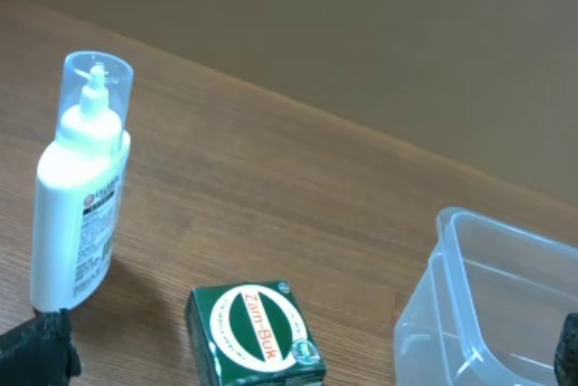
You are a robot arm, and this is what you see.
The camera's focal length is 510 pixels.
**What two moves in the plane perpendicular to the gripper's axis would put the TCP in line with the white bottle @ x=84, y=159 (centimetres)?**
left by 10.6 centimeters / down by 2.9 centimeters

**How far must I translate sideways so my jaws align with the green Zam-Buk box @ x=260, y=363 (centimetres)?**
left by 2.9 centimeters

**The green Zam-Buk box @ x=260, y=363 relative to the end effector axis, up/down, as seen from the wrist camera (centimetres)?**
down by 13.5 centimeters

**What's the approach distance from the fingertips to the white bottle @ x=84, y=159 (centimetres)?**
approximately 13.5 centimeters

